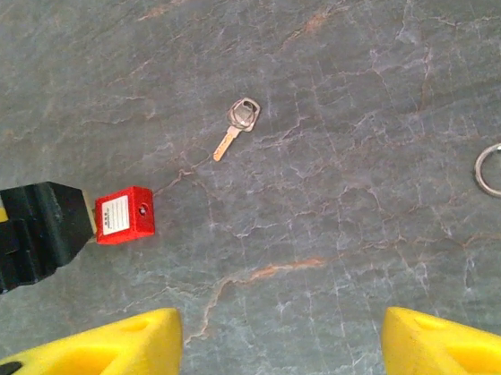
### If the robot collected items in top-down order as shown in the photo, which of the key @ (244, 113) or the red padlock would be collected earlier?
the key

### To bring the key @ (244, 113) into the middle of the view after focusing on the red padlock, should I tell the operator to pan left or right?
right

### If the key @ (244, 113) were turned to face the red padlock, would it be facing to the left or right in the photo?
left

